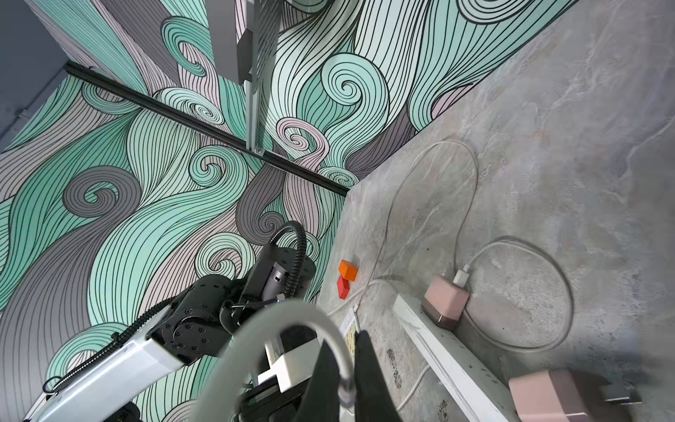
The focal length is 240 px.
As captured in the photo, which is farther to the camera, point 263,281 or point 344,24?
point 344,24

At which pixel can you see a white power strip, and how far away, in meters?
(438,347), 0.234 meters

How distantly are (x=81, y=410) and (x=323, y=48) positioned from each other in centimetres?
60.6

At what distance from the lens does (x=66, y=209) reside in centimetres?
68.3

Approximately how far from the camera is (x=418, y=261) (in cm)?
36.4

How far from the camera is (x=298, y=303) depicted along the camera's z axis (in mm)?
90

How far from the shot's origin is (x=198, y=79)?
66.0cm

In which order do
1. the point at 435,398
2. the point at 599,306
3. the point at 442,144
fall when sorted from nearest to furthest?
the point at 599,306 < the point at 435,398 < the point at 442,144

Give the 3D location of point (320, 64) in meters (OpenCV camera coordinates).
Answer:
(-0.050, -0.287, 0.506)

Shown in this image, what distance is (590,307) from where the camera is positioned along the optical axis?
172 mm

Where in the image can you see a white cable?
[292, 321]

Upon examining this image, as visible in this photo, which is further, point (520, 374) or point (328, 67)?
point (328, 67)

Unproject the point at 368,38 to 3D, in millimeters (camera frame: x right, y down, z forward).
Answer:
(46, -289, 432)

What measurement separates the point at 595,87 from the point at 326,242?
2.648ft

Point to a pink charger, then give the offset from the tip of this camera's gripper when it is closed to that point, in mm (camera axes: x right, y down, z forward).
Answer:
[443,301], offset (112, 47, 171)

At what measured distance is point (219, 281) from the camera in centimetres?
32.6

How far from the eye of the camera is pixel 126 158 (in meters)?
0.765

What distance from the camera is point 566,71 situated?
246 millimetres

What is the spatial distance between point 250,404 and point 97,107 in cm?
101.9

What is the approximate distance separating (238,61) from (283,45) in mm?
181
